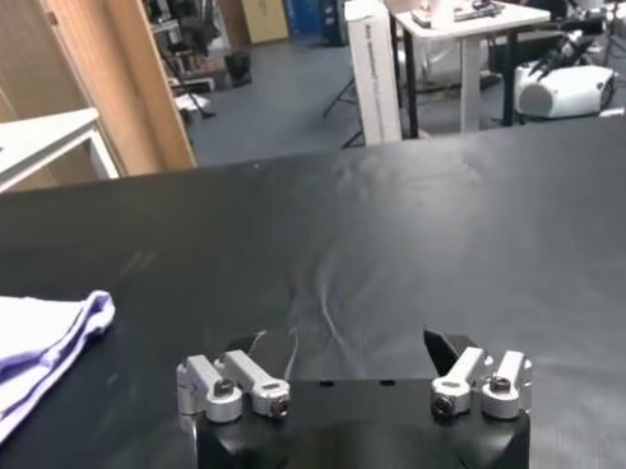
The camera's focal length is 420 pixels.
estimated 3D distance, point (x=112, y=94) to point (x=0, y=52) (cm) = 45.2
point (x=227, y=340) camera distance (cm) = 32.8
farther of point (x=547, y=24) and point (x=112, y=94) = point (x=112, y=94)
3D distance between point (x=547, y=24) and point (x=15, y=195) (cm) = 145.7
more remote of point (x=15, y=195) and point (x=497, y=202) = point (x=15, y=195)
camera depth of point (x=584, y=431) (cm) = 21.5
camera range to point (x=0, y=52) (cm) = 185.7
